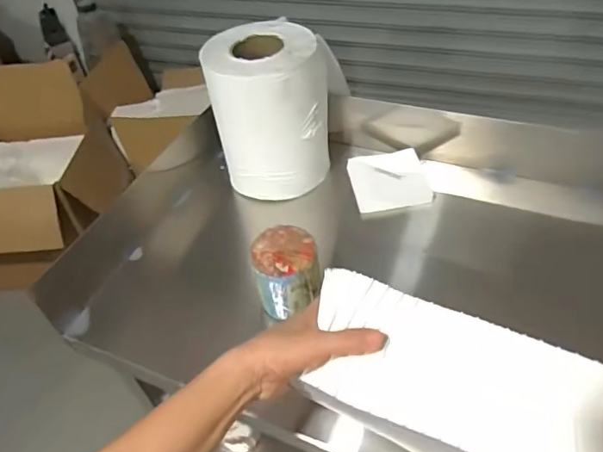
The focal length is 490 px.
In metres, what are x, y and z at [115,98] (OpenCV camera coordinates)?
(-0.657, -0.452, 1.717)

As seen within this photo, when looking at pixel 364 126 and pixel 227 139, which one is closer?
pixel 227 139

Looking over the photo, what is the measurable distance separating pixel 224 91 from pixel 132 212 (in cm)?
23.7

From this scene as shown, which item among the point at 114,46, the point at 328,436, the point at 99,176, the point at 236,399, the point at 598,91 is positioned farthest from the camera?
the point at 598,91

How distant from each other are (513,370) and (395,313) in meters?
0.108

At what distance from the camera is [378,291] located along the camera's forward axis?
474 mm

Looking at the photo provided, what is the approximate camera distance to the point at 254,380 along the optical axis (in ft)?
1.372

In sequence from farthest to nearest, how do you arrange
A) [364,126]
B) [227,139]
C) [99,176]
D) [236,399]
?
[99,176]
[364,126]
[227,139]
[236,399]

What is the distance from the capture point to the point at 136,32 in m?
2.451

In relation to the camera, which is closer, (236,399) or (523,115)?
(236,399)

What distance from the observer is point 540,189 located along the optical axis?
0.789 metres

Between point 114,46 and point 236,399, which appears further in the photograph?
point 114,46

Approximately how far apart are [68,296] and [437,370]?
1.683 feet

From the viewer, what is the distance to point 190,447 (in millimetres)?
384

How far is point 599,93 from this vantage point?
2296 millimetres

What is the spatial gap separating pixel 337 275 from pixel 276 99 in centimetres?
30.7

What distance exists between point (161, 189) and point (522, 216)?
1.958ft

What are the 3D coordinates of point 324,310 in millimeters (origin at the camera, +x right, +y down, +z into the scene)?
(22, 80, 475)

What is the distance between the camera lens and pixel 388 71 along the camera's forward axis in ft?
7.708

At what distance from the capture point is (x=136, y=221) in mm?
772

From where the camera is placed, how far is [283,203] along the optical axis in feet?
2.743

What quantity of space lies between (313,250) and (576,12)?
7.587 feet

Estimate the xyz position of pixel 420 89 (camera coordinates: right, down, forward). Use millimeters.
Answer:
(619, -707, 2501)
